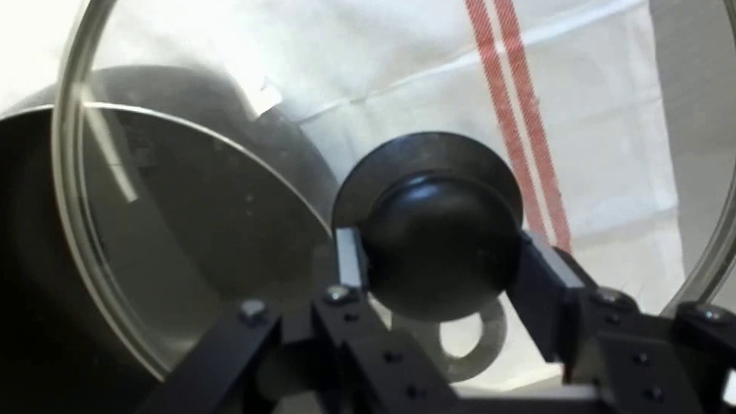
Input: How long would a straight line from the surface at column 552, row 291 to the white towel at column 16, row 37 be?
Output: 341 millimetres
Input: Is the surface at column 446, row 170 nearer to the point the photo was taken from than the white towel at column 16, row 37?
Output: Yes
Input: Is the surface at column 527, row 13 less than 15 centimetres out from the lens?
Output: No
